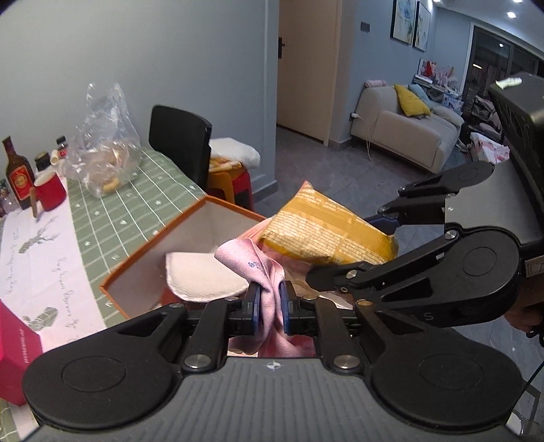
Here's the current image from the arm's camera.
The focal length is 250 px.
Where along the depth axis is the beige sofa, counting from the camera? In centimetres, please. about 196.1 cm
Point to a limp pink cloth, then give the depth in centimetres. (253, 264), 14.8 cm
